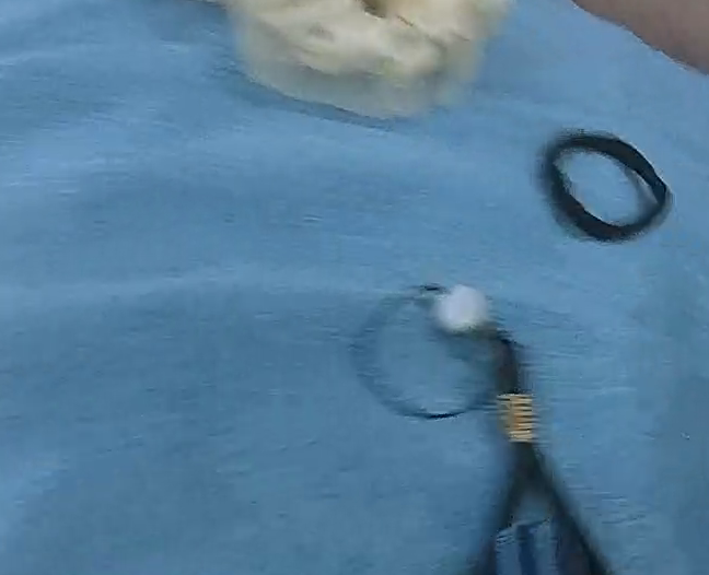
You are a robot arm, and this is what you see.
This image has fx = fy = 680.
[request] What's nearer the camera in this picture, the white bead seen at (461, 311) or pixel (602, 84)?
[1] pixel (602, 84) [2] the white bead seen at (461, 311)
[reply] 2
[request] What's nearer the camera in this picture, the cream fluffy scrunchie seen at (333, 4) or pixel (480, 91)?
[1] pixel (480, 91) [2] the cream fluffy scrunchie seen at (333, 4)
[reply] 2
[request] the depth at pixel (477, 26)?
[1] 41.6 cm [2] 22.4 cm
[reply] 2
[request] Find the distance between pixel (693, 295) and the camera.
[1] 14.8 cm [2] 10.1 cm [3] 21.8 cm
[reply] 3
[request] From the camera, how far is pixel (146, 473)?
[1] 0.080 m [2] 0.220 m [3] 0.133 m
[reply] 3
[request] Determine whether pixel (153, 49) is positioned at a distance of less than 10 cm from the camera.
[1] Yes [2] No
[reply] 2
